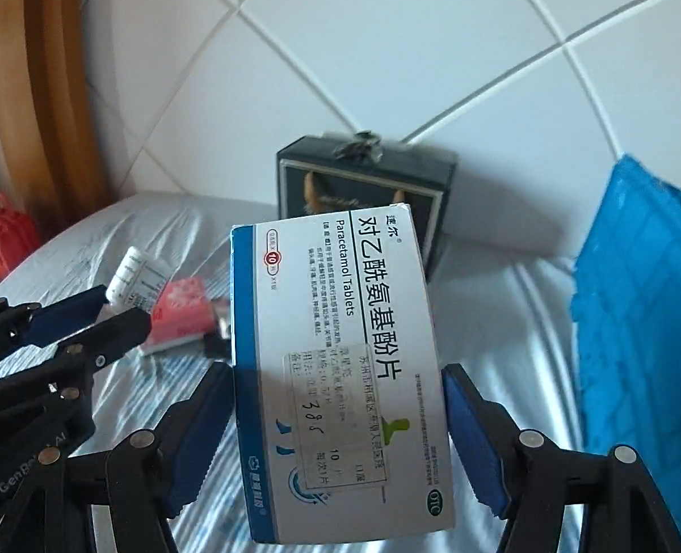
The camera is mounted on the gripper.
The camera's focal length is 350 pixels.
Q: Need depth of point (562, 199) from the camera.
A: 577 mm.
Q: What is the range offset of point (130, 304) behind point (264, 494)?
A: 44 mm.
Q: Say the depth of point (206, 380).
A: 96 mm.
Q: Find the depth of point (591, 31).
A: 367 mm.
Q: Point (429, 457) — depth?
A: 94 mm.
Q: Depth reading at point (311, 535)?
A: 86 mm.
Q: Kindly provide the distance between point (562, 199) and point (429, 457).
A: 665 mm.
